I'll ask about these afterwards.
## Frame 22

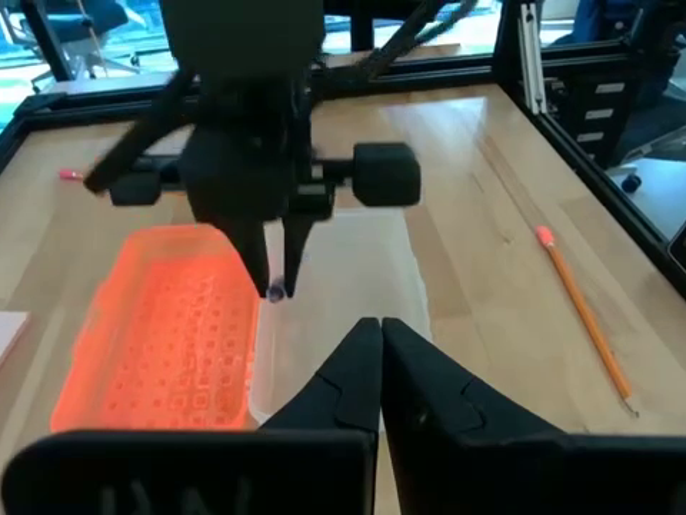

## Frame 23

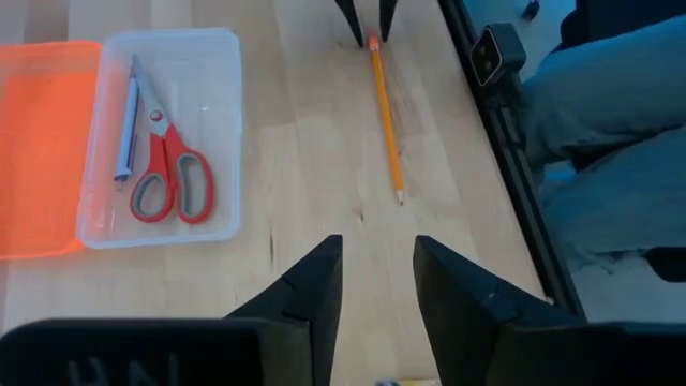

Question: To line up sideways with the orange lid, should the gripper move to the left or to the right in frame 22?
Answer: Left

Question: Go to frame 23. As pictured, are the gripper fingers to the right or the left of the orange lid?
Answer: Right

